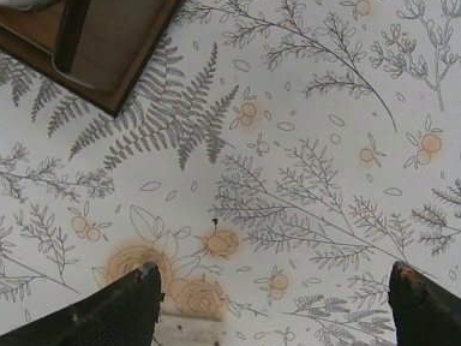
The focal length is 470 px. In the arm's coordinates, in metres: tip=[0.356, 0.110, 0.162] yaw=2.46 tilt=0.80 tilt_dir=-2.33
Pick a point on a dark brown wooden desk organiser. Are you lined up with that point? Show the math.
Dark brown wooden desk organiser: pixel (91, 41)
Going straight down, the gripper lands at: (257, 224)
Gap right in the image: about -0.073 m
Gap up in the image: about 0.087 m
Image right, in the arm's axes = (cos(yaw), sin(yaw)) = (cos(2.46), sin(2.46)) = (-0.777, 0.630)
Image up, in the arm's axes = (-sin(yaw), cos(yaw)) = (-0.630, -0.777)
Move = gap right * image right + gap up * image up = -0.073 * (-0.777, 0.630) + 0.087 * (-0.630, -0.777) = (0.002, -0.114) m
New position = tip + move = (0.356, 0.110) + (0.002, -0.114) = (0.358, -0.004) m
Length of the move = sqrt(0.002^2 + (-0.114)^2) = 0.114 m
Lined up (within 0.02 m)? 0.114 >= 0.02, so no
